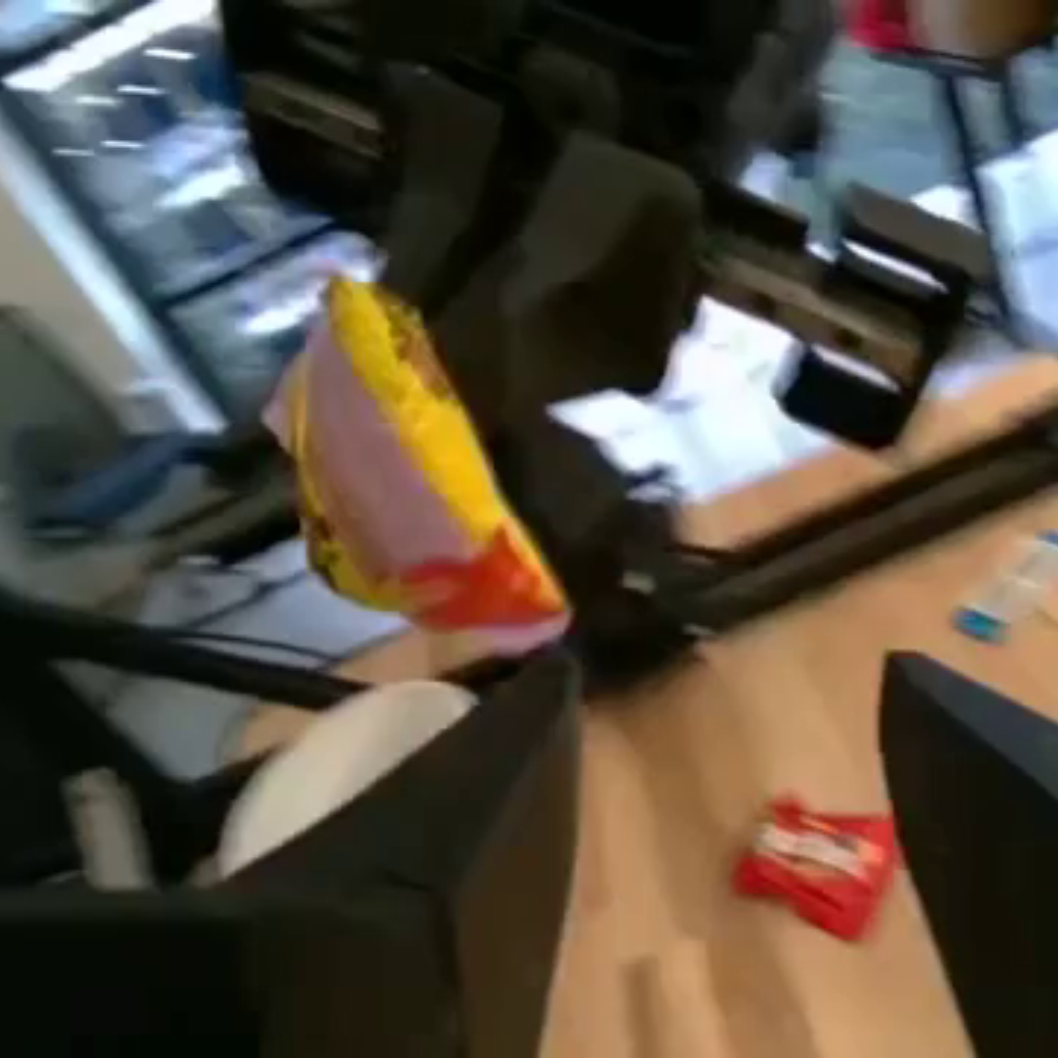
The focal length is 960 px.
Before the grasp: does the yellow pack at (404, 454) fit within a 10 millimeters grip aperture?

no

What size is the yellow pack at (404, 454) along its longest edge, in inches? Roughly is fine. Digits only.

2

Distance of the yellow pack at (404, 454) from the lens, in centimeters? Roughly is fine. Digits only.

13

